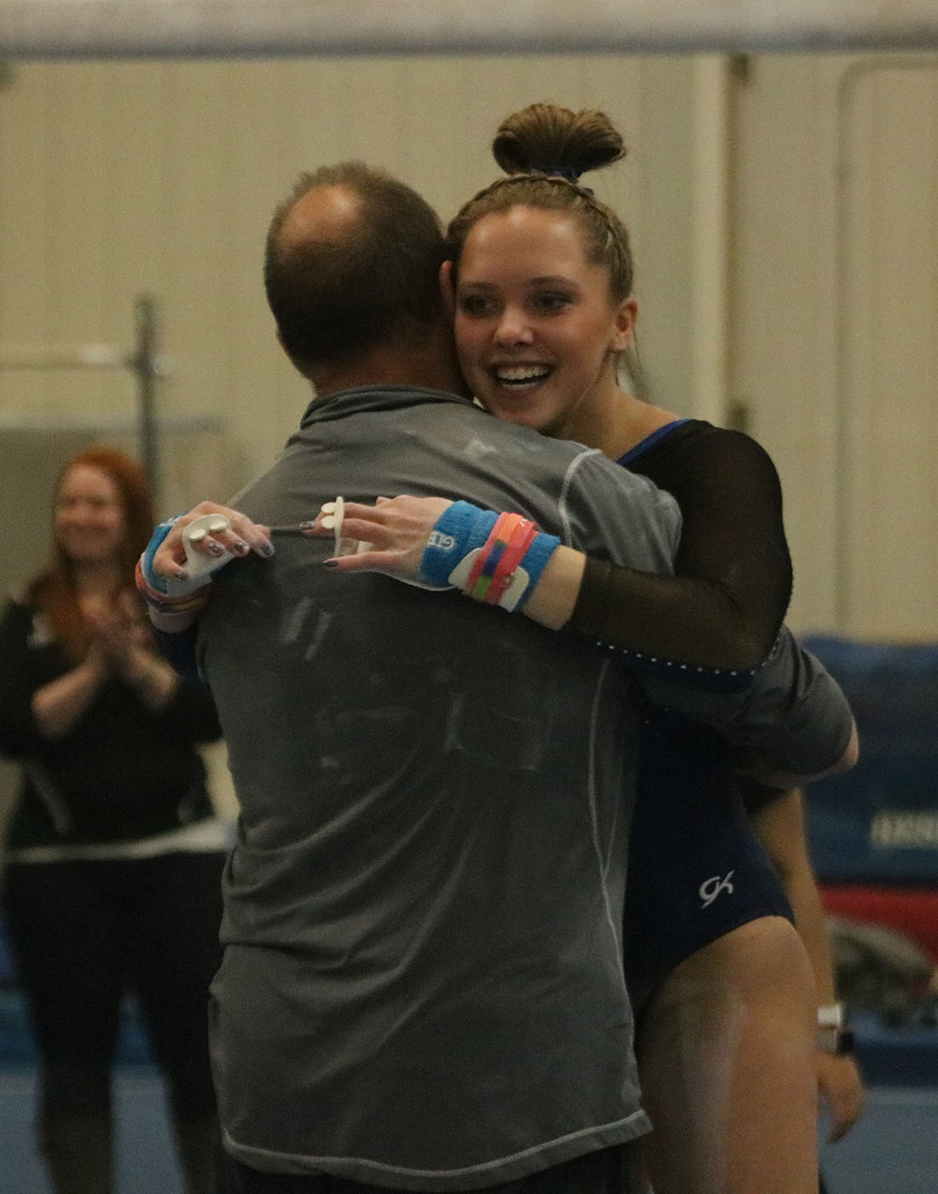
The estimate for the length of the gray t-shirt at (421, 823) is 0.7 m.
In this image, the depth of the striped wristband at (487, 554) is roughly 2.3 m.
